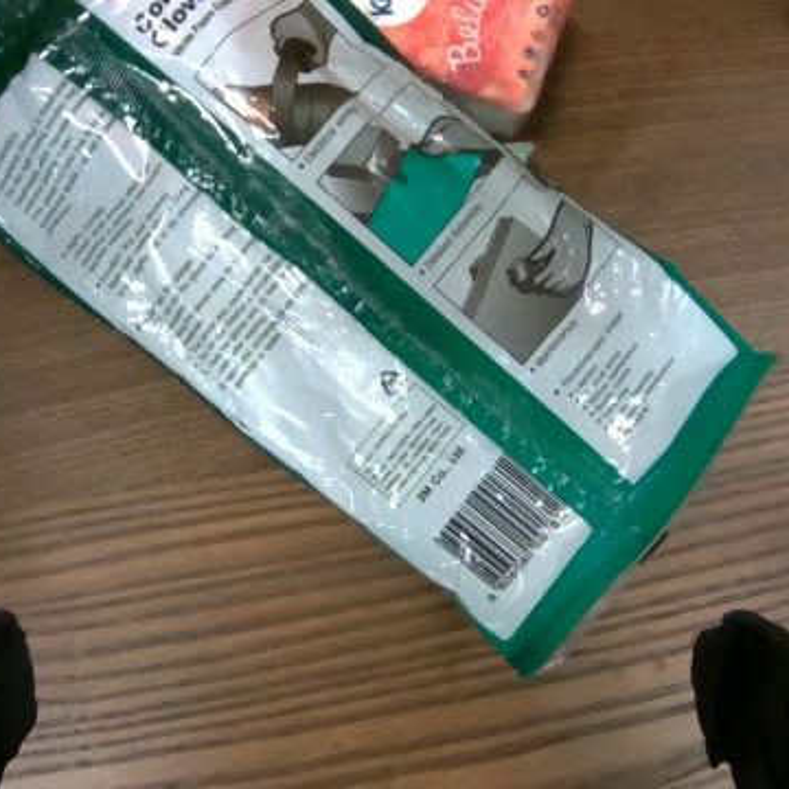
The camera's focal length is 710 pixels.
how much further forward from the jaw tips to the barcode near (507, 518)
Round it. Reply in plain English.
The fingertips would come level with the barcode near (507, 518) after a forward move of 5 inches.
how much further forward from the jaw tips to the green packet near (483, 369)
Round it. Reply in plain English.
The fingertips would come level with the green packet near (483, 369) after a forward move of 5 inches.
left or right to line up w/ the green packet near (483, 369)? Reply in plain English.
To center on the green packet near (483, 369), the arm must translate right.
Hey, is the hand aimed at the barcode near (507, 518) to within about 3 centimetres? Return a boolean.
false
